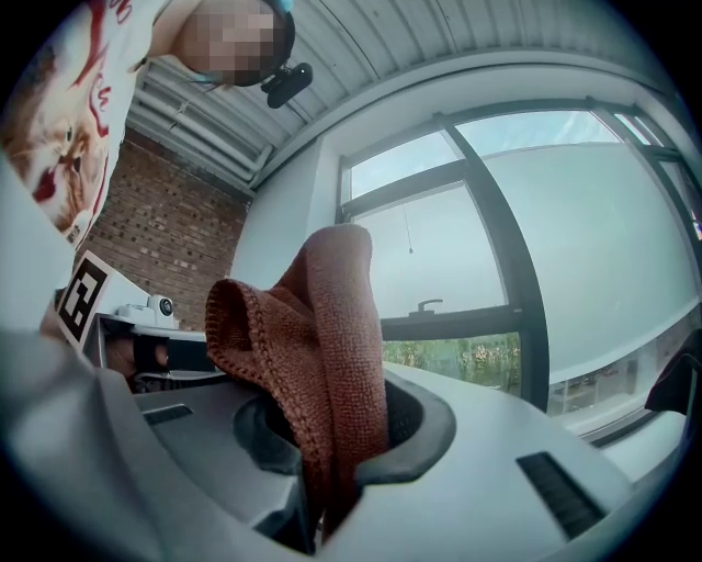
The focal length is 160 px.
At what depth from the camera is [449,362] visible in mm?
648

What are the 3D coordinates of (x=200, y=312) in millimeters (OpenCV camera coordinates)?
(-1301, 310, 1139)

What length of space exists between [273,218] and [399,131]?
53.77 inches

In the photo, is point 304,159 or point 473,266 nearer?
point 473,266

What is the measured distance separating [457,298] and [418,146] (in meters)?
1.19

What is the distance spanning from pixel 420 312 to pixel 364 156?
4.658ft

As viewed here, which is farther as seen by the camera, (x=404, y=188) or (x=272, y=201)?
(x=272, y=201)

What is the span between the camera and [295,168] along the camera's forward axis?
1.31 m

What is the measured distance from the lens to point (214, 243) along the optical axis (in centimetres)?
133.0

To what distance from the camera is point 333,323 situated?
0.213ft

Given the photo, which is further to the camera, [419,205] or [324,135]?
[324,135]

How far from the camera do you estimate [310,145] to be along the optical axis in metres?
1.33

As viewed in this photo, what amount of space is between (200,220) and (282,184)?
2.833 feet

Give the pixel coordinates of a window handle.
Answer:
(421, 306)

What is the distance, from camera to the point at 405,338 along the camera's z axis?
711mm

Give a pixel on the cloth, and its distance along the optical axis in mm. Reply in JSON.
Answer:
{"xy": [328, 352], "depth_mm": 63}

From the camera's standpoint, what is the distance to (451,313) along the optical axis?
0.67m

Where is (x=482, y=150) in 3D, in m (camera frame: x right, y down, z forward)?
(0.874, -0.833, 0.767)

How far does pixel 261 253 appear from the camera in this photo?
3.687 ft
